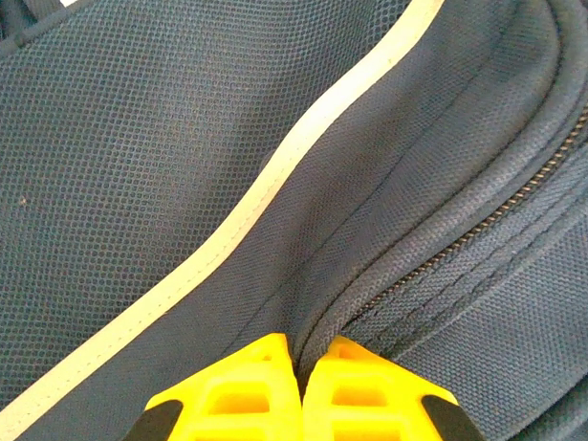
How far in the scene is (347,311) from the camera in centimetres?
7.5

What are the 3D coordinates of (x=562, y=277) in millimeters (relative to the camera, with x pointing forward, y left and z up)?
(83, -60, -13)

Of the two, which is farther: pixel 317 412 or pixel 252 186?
pixel 252 186

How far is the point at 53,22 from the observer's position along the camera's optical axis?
0.124 meters

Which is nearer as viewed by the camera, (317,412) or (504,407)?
(317,412)

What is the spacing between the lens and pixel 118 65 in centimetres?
12.0

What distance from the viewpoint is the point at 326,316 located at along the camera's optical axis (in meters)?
0.077

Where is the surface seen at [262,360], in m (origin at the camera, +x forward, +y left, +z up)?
(0.079, 0.007, -0.029)

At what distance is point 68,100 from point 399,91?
102mm

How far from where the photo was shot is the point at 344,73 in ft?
0.372

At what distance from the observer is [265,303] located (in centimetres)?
10.8

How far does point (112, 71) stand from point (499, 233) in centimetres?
12.1

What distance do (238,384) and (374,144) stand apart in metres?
0.067

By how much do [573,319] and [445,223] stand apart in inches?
1.66

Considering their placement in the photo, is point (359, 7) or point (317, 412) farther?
point (359, 7)

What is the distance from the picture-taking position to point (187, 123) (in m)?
0.123

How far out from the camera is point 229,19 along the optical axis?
129 mm
